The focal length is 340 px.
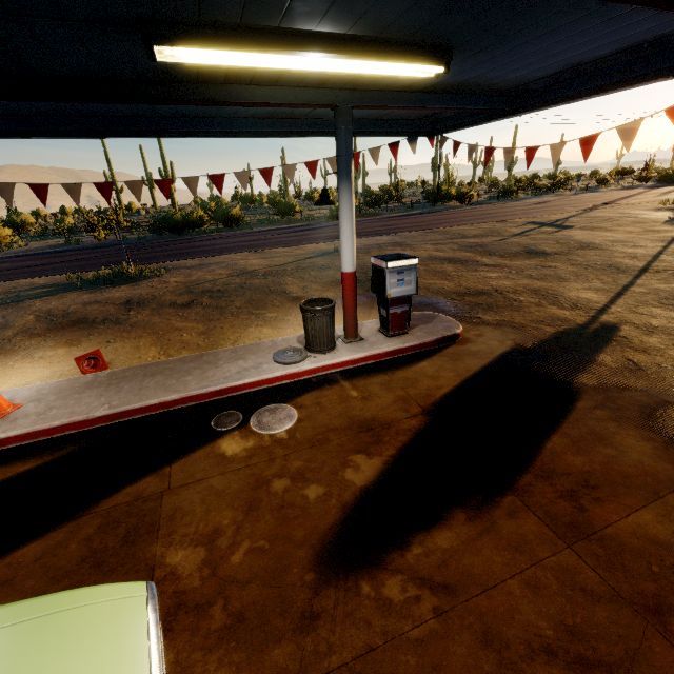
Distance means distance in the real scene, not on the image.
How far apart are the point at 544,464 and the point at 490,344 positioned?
312 centimetres

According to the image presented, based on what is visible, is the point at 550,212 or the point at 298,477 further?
the point at 550,212

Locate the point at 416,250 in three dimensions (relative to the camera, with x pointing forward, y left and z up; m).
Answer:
(14.01, -3.30, 3.61)

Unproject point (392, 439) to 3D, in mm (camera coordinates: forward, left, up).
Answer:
(4320, -709, -1316)

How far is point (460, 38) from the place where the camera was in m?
3.42

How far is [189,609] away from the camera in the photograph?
267 centimetres

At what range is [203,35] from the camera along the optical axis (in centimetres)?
286

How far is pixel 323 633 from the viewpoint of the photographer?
248cm

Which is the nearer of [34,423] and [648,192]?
[34,423]

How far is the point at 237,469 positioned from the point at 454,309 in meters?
6.59

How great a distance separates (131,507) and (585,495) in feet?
15.5

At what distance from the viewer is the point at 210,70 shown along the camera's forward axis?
12.9 ft

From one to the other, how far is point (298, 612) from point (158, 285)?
1104 cm

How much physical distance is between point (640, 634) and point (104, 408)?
20.4 ft

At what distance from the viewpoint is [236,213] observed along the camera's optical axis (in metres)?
25.4

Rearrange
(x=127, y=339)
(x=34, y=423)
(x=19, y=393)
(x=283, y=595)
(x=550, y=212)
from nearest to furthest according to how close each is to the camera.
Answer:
(x=283, y=595), (x=34, y=423), (x=19, y=393), (x=127, y=339), (x=550, y=212)

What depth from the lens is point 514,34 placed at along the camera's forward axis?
133 inches

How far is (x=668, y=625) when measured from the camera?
2.43m

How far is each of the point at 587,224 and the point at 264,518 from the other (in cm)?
2086

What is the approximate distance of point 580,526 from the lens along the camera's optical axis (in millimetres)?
3232

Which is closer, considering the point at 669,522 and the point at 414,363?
the point at 669,522

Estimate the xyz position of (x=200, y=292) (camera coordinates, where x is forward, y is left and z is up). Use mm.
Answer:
(10414, 4214, 1383)

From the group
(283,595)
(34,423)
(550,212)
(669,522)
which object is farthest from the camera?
(550,212)
